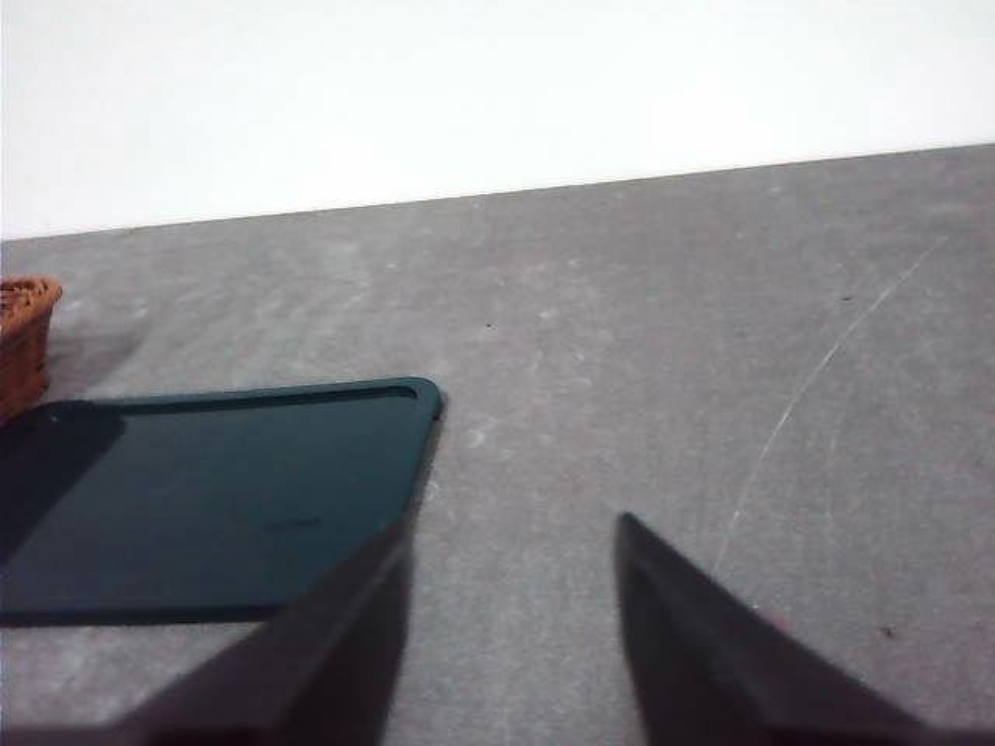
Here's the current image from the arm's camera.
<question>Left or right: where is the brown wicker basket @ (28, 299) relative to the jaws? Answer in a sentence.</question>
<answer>Pretty sure it's left.</answer>
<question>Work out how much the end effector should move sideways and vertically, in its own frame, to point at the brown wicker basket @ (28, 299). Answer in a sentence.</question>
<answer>Go 11.7 inches left and 1.7 inches down.</answer>
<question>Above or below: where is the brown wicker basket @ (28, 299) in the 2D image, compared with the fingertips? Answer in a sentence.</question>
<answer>In the 2D image, the brown wicker basket @ (28, 299) is above the fingertips.</answer>
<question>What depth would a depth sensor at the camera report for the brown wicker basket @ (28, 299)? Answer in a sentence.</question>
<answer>That's 17.2 inches.</answer>
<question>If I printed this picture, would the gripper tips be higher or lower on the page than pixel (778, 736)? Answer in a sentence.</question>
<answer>In the picture, the gripper tips appear higher than pixel (778, 736).</answer>
